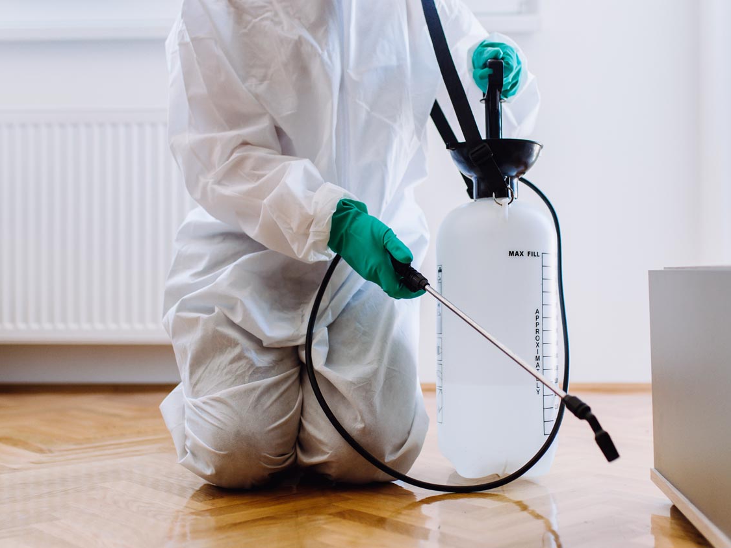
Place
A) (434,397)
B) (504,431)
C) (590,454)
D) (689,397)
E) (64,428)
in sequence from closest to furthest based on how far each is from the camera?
(689,397) < (504,431) < (590,454) < (64,428) < (434,397)

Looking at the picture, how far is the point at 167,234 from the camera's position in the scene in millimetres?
1999

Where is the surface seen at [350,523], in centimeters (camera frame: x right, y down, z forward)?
(-2, 29, 83)

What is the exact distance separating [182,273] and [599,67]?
4.40 feet

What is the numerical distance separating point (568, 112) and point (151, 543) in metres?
1.58

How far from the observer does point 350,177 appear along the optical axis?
3.58 ft

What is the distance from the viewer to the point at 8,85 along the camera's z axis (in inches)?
82.7

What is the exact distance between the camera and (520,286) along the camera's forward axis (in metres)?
0.96

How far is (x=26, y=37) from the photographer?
2058 mm

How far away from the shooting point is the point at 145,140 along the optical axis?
78.8 inches

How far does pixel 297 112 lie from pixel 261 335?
1.10ft

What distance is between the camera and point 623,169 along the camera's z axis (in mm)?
1905

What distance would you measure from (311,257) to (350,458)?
0.28m

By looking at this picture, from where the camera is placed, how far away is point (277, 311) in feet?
3.50

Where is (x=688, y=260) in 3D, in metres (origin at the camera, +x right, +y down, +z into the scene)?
(0.88, -0.04, 1.88)

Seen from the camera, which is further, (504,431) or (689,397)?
(504,431)

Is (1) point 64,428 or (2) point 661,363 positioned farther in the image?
(1) point 64,428

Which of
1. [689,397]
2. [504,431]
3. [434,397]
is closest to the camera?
[689,397]

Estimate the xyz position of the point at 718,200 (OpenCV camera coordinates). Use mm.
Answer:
(914, -191, 1784)

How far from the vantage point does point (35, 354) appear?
213 cm

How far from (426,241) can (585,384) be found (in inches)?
37.6

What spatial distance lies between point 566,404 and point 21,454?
1.01 metres

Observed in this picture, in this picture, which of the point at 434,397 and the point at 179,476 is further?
the point at 434,397
